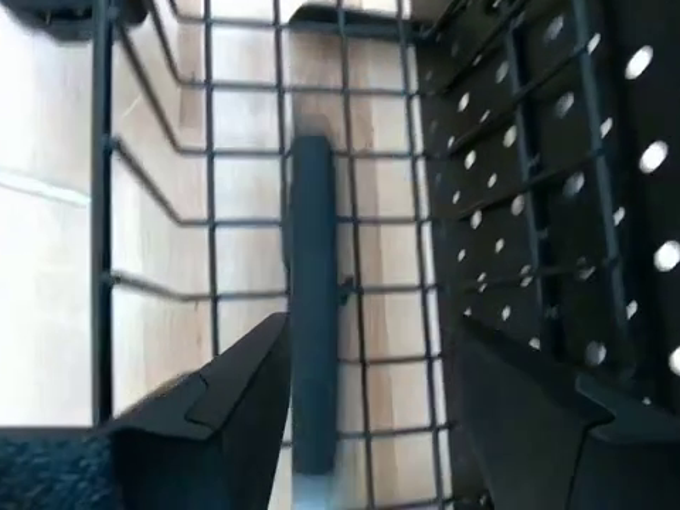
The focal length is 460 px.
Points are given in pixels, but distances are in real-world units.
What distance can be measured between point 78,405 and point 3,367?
3.2 cm

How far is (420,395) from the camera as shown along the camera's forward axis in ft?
0.703

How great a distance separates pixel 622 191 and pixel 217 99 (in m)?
0.174

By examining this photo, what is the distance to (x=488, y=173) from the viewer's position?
0.179m

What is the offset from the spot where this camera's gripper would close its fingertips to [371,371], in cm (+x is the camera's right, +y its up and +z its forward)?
(0.6, -3.4, 10.0)

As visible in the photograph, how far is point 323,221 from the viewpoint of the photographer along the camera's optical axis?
0.193m

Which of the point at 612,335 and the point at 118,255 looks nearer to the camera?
the point at 612,335

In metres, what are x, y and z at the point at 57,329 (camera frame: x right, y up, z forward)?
(-0.116, -0.031, 0.185)

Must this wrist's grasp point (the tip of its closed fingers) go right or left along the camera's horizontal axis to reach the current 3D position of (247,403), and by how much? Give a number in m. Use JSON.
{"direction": "left", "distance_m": 0.022}

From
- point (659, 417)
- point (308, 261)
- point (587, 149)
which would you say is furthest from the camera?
point (308, 261)

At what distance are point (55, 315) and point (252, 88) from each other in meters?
0.132

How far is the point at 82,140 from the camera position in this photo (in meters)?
0.196

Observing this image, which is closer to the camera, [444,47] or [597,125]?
[597,125]

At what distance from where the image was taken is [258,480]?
74 millimetres

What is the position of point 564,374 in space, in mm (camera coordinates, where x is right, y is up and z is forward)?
(36, -19, 74)

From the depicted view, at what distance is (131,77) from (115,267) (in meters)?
0.087

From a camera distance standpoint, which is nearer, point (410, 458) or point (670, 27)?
point (670, 27)

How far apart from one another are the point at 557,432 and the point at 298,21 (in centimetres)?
22.1

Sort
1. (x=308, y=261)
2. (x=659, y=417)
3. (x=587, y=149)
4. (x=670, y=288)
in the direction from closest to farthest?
(x=659, y=417) < (x=670, y=288) < (x=587, y=149) < (x=308, y=261)

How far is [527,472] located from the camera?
0.238ft

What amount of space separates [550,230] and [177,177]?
0.510 feet

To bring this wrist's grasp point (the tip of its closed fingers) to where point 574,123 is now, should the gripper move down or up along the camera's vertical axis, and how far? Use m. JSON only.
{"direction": "up", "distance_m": 0.059}

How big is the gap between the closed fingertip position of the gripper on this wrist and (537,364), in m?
0.040

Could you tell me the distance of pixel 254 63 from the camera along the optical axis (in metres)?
0.226

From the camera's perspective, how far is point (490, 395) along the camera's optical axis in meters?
0.084

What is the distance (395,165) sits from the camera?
0.233m

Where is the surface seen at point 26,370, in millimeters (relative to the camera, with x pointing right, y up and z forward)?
(-126, -46, 179)
